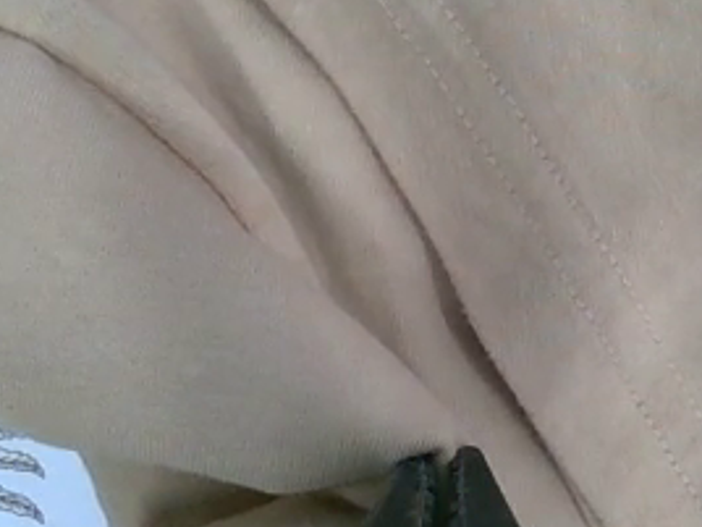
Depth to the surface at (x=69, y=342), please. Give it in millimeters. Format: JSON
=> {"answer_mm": 134}
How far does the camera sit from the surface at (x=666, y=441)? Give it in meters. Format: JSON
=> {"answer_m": 0.154}
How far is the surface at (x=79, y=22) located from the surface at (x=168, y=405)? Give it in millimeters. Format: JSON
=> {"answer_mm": 53}
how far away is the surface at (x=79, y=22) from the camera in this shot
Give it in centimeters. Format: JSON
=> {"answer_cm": 14.5}
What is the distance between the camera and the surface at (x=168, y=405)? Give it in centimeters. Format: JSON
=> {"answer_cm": 13.4}
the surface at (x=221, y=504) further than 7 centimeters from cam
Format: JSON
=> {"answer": true}
